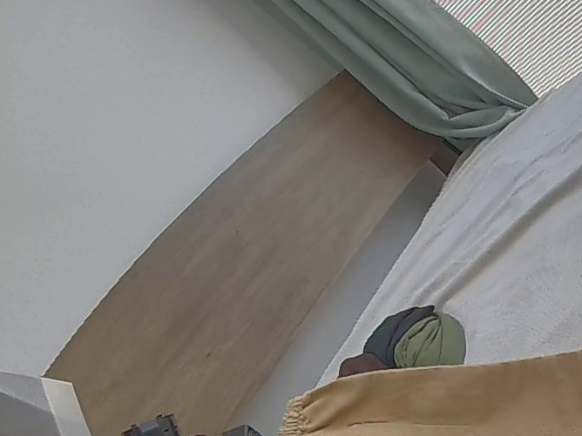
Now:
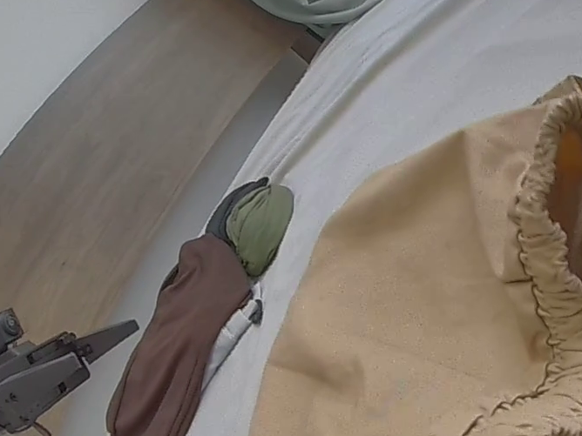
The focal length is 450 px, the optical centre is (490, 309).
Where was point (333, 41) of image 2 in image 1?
[472, 155]
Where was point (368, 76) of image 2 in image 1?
[535, 210]
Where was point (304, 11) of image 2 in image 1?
[444, 125]
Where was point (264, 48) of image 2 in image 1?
[404, 158]
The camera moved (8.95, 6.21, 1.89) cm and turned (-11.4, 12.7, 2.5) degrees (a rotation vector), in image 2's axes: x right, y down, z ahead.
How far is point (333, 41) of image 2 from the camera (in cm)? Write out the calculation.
In image 1: (472, 155)
Lens distortion: too large to triangulate
Depth: about 110.7 cm
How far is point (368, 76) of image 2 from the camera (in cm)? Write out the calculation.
In image 1: (535, 210)
Lens distortion: too large to triangulate
Depth: about 58.5 cm
